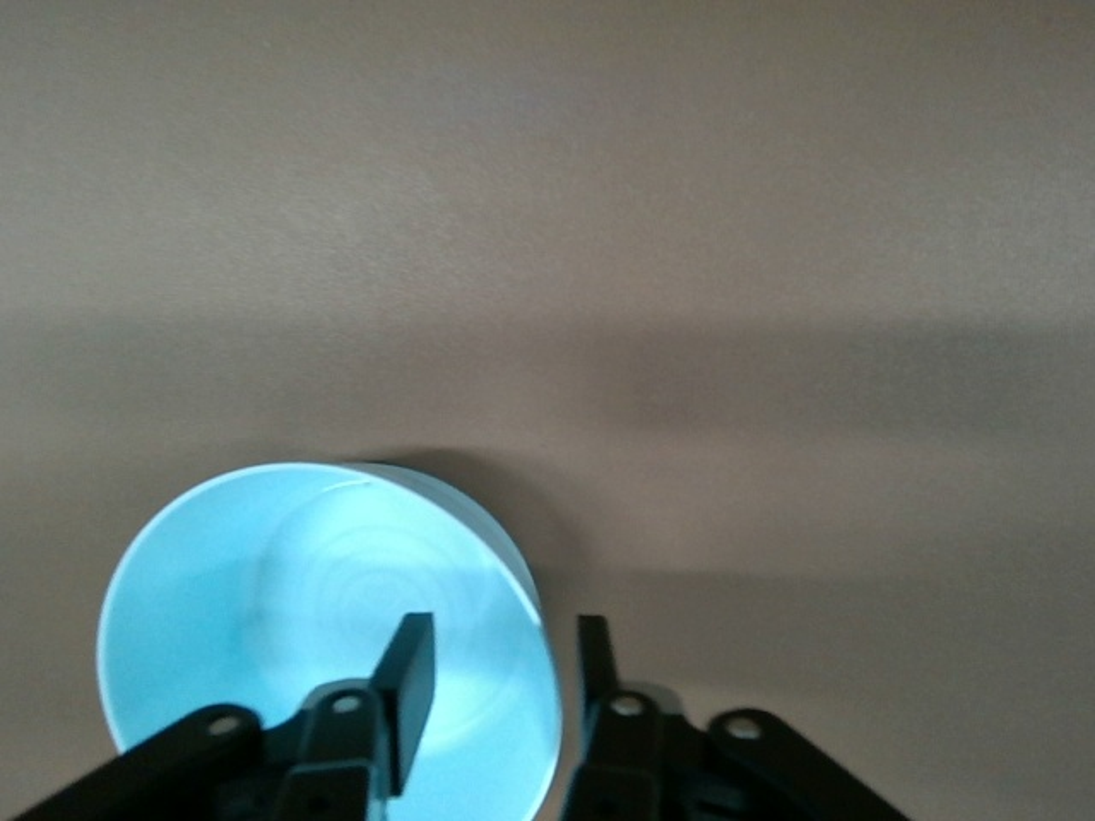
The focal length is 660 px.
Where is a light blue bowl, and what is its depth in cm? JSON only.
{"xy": [267, 585], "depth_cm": 18.9}
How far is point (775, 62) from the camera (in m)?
0.169
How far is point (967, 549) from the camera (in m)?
0.184
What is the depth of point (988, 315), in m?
0.174
